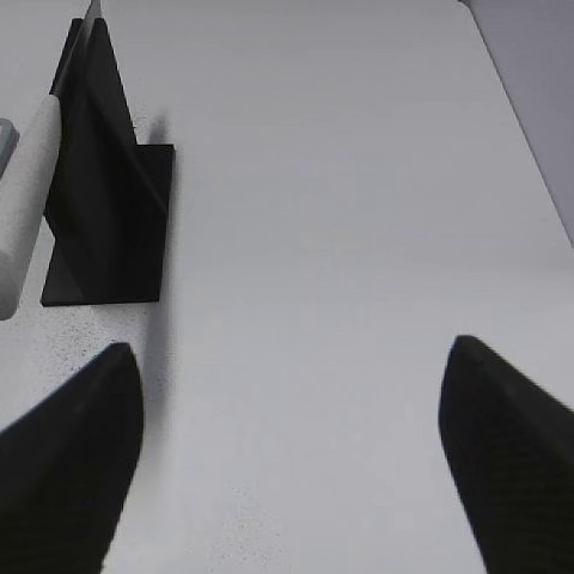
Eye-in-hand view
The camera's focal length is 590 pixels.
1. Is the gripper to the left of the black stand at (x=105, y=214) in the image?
No.
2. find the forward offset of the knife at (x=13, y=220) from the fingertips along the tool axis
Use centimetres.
14.0
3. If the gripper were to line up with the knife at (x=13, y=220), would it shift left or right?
left
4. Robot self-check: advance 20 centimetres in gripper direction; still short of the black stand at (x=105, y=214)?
Yes.
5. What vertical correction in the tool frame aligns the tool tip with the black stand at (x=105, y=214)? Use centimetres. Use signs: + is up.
-5.3
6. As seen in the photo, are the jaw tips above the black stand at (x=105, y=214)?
No.
